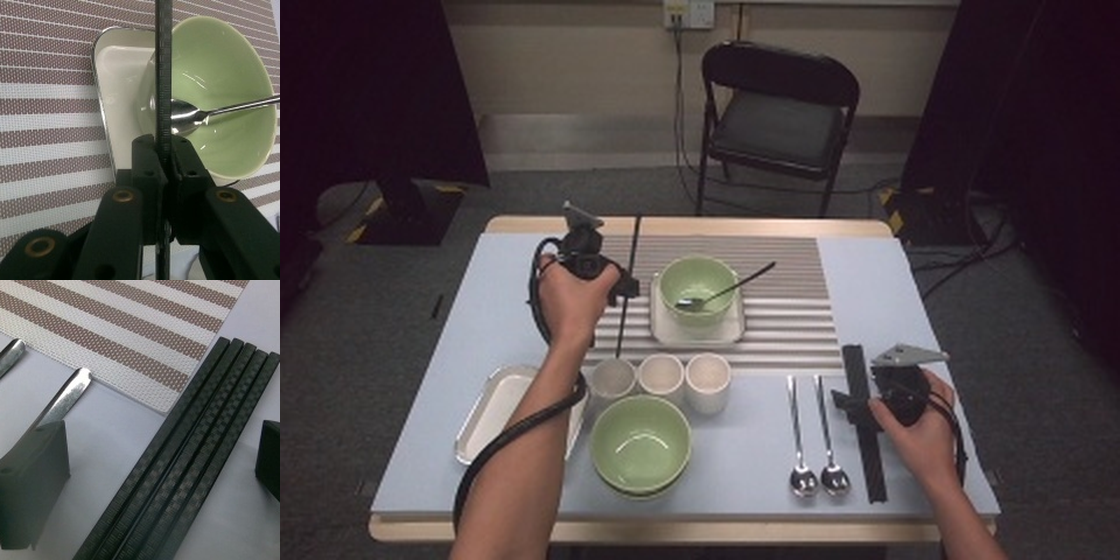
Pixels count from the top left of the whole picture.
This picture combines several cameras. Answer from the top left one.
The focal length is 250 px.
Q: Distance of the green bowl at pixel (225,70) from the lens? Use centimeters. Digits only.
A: 22.7
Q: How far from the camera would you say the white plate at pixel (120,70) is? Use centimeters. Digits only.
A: 21.8
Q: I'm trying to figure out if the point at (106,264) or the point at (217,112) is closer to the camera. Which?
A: point at (106,264)
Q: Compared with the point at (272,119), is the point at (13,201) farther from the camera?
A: No.
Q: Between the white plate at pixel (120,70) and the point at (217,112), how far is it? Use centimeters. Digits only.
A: 9.0
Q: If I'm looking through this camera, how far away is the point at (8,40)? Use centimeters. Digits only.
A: 17.6
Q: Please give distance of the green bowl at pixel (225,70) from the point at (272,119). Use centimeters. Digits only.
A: 5.8
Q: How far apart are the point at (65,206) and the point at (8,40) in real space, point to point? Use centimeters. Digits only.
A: 12.5
